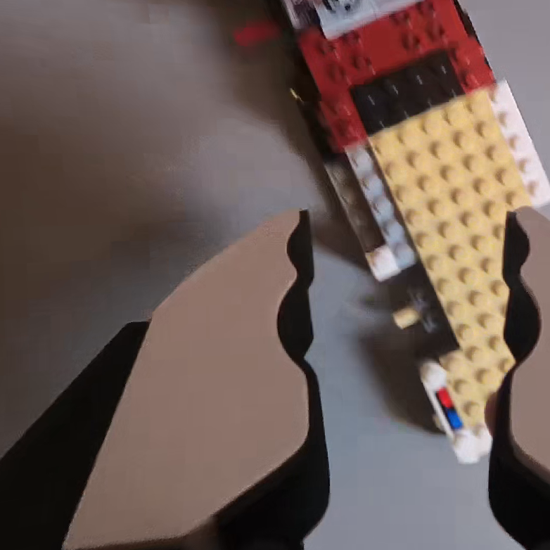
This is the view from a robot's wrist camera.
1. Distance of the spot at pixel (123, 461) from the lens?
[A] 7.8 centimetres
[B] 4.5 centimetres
A
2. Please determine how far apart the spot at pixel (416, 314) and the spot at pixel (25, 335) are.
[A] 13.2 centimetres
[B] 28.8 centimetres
A
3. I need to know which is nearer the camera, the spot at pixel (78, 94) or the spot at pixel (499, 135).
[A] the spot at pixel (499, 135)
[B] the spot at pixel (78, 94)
A
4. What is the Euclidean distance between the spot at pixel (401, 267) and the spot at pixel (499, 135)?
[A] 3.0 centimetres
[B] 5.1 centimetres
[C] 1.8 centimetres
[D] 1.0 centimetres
B
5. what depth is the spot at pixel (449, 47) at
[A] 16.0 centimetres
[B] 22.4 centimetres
A
